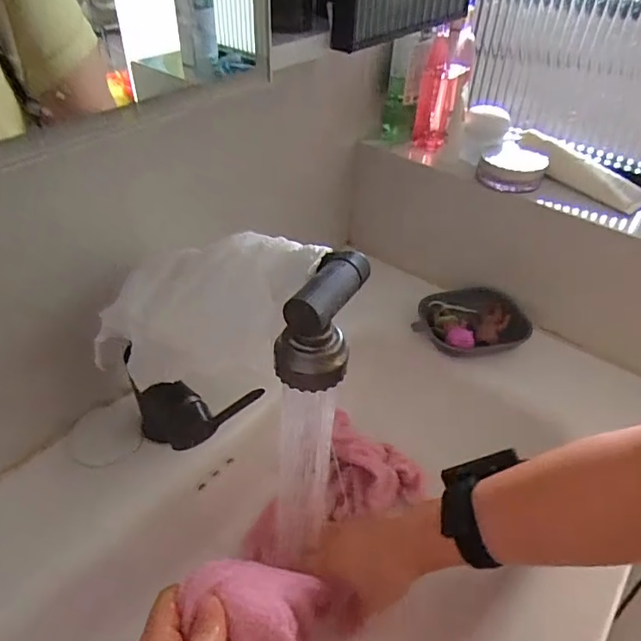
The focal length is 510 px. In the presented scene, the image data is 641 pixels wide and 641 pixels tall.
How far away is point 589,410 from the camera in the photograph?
1.796 feet

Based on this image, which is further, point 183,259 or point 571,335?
point 571,335

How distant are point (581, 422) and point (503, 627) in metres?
0.237

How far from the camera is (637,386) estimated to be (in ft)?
1.795

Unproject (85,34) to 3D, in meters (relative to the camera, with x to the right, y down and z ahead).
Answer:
(-0.254, -0.309, 0.547)

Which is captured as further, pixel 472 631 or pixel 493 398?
pixel 493 398

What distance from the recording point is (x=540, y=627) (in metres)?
0.399

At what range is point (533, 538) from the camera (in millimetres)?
357

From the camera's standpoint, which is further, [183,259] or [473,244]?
[473,244]

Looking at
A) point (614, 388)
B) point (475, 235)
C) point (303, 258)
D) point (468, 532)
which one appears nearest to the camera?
point (303, 258)

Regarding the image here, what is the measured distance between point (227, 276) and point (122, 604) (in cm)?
30.3

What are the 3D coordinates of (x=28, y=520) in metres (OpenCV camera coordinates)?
(-0.254, 0.174, 0.440)

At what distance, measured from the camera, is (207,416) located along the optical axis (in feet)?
1.460

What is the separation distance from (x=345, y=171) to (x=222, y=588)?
1.464 ft

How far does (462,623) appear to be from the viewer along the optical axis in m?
0.419

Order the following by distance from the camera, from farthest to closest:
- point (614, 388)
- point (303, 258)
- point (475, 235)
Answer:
point (475, 235) → point (614, 388) → point (303, 258)

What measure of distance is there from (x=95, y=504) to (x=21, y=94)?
0.422m

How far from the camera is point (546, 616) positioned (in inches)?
15.77

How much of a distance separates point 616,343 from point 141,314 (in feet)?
1.864

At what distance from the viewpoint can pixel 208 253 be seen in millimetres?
396

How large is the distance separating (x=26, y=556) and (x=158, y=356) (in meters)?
0.210

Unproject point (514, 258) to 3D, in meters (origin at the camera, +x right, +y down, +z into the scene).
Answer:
(0.240, -0.077, 0.624)

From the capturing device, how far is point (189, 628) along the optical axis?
1.035 feet
